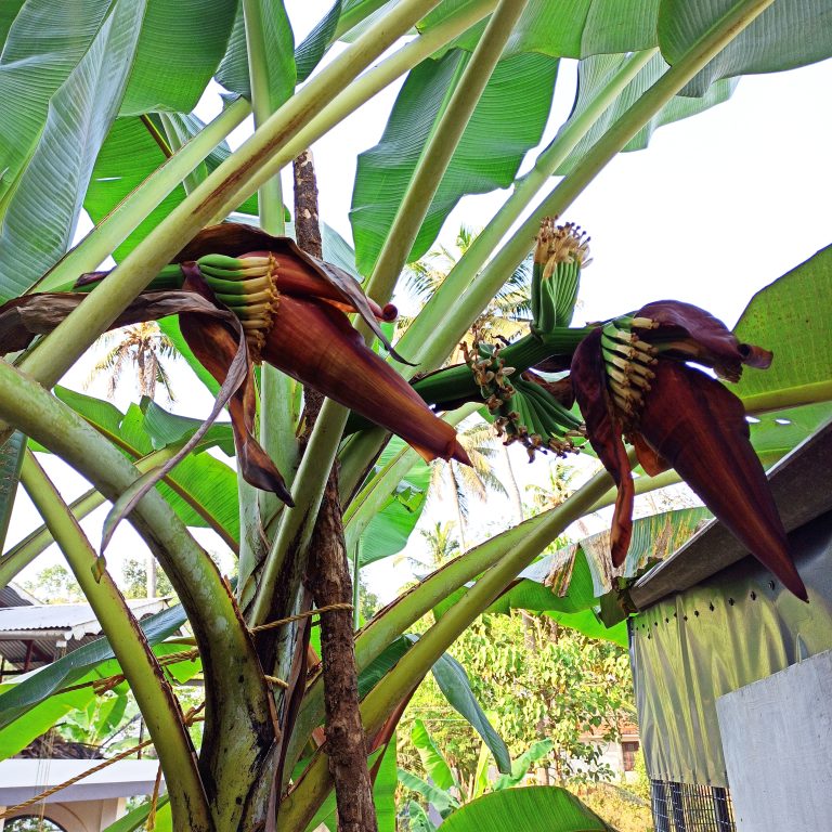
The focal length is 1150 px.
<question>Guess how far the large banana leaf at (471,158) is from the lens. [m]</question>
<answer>about 2.23 m</answer>
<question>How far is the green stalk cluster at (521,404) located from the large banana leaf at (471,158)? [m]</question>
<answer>about 0.95 m</answer>
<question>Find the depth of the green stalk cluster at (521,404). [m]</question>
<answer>about 1.41 m</answer>
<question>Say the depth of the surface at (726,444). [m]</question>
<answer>about 1.24 m</answer>
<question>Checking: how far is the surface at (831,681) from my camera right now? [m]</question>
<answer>about 1.62 m</answer>
